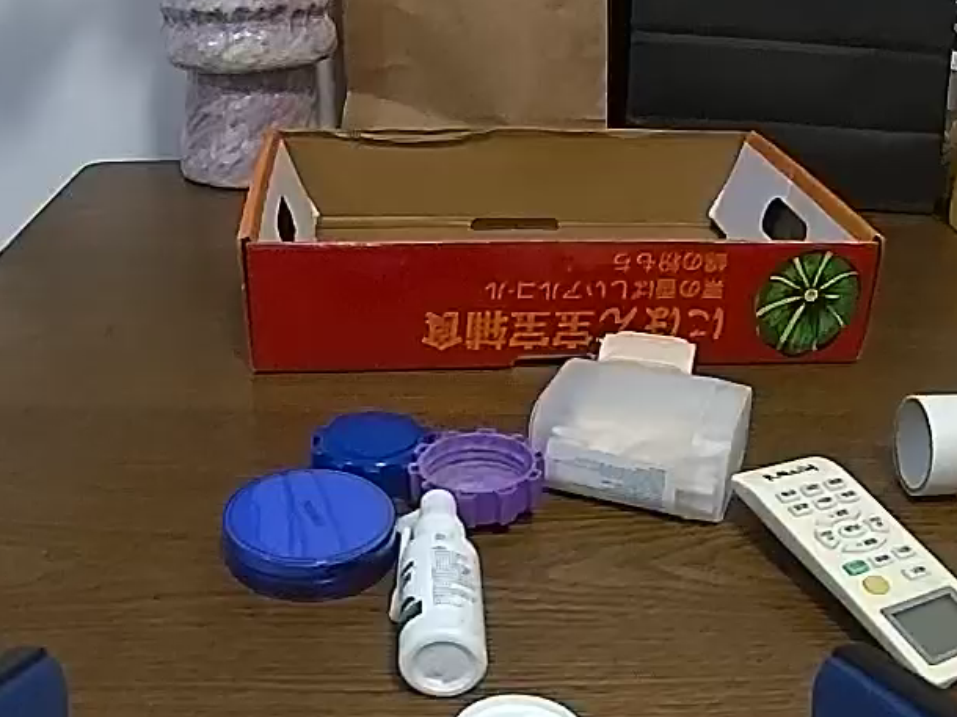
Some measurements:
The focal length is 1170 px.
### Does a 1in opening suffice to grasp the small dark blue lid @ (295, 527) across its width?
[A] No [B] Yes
A

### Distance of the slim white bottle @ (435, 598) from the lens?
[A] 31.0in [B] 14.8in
B

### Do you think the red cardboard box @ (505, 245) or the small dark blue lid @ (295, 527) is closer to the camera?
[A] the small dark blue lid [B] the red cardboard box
A

